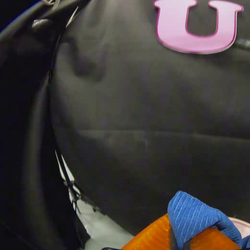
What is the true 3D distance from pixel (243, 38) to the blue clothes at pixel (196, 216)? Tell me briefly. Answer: About 54.1 cm, straight-line.
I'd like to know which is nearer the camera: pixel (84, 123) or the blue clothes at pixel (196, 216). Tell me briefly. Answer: The blue clothes at pixel (196, 216) sits closer.
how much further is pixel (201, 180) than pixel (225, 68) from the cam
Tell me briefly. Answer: About 10.7 cm further away.
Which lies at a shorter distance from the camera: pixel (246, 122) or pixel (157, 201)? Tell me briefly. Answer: It looks like pixel (246, 122) is nearer.
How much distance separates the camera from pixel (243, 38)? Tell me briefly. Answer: 30.2 cm, roughly.
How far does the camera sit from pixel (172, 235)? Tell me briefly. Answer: Somewhere near 7.9 cm.
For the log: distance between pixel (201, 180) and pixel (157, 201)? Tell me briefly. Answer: About 20.7 cm.
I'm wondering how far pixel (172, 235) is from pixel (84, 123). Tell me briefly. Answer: Around 47.0 cm, point to point.
